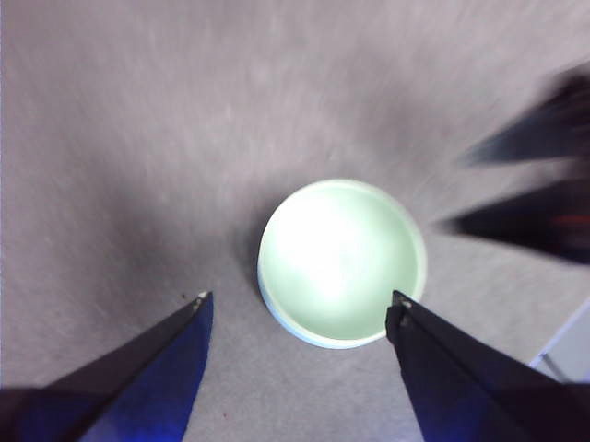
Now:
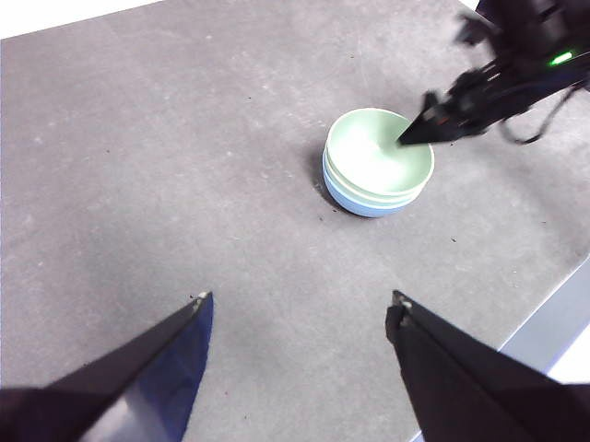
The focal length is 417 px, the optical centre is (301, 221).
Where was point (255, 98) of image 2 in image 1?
[261, 45]
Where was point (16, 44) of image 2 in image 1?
out of view
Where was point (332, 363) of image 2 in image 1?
[348, 377]
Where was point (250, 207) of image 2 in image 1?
[253, 184]
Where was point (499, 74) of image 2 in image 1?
moved
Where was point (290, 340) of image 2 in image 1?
[300, 349]
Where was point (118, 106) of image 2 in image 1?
[95, 53]
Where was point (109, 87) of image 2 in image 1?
[84, 29]
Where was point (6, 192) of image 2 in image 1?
out of view
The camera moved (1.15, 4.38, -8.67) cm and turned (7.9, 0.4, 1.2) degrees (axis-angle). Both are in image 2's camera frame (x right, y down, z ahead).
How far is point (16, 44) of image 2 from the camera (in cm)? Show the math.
Match in image 1: out of view, so can't triangulate
Estimated depth ≈ 66.2 cm
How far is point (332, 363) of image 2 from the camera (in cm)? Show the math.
Match in image 1: (348, 377)
Lens distortion: small
Corrected for the turn = (348, 377) rotated by (-7.9, -0.4, -1.2) degrees = (352, 445)
Shift in y = 445 - 363 = 82 px
Pixels from centre = 445 - 221 = 224 px
Depth = (focal length × move down - pixels from centre × move ahead) / shift = (417 × 4.38 - 224 × (-8.67)) / 82 = (1826.46 - (-1942.08)) / 82 = 3768.54 / 82 = 46.0 cm
